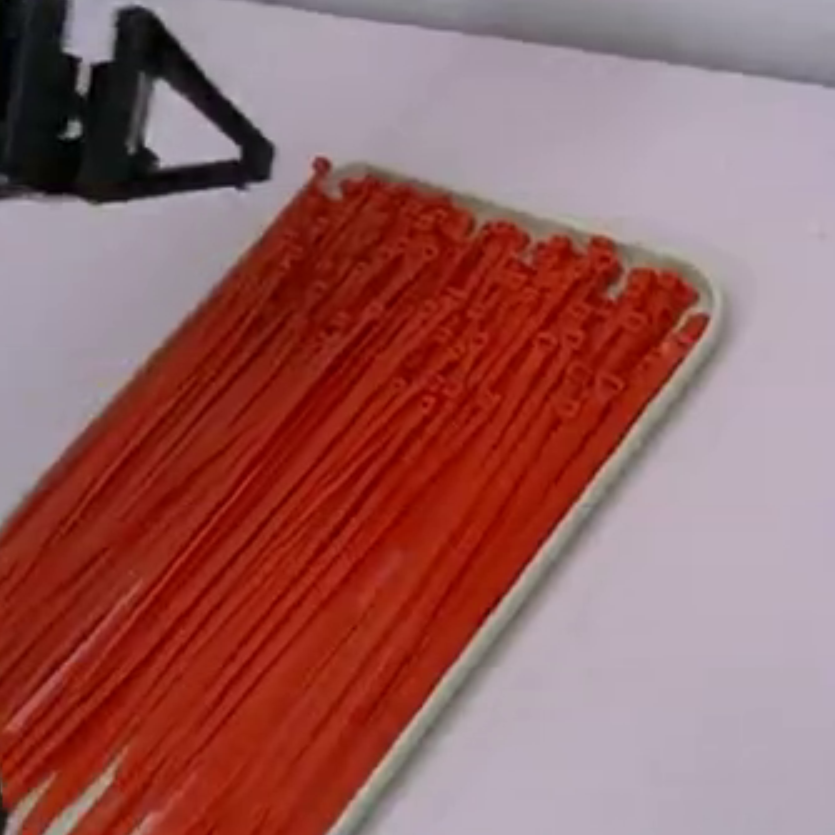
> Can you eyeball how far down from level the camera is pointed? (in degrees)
46
